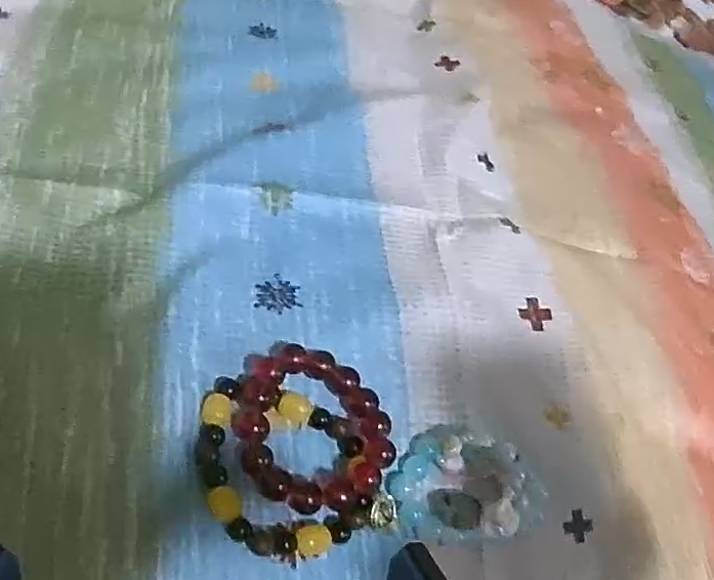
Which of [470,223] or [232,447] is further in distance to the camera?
[470,223]

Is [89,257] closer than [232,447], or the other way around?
[232,447]

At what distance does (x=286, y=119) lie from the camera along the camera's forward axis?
0.373 m

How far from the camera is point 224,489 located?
0.762ft

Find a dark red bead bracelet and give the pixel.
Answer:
(359, 480)

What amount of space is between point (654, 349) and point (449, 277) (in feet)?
0.493

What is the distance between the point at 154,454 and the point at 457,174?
253 millimetres

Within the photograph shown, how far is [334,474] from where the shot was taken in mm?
255

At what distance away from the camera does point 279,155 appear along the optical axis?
35.1 cm

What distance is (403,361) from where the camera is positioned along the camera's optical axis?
0.980 ft

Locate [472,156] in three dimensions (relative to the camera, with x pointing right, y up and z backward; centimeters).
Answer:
(7.8, 8.8, -40.5)

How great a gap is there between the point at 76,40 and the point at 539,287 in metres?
0.326

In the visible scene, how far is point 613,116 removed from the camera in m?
0.536

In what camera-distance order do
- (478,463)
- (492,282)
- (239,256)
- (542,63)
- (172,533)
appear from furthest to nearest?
(542,63)
(492,282)
(239,256)
(478,463)
(172,533)

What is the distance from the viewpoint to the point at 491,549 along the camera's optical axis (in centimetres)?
26.0

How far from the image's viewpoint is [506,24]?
566 millimetres

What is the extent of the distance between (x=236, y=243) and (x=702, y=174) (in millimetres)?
485

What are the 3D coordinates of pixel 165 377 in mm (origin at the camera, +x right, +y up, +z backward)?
(-80, -36, -254)
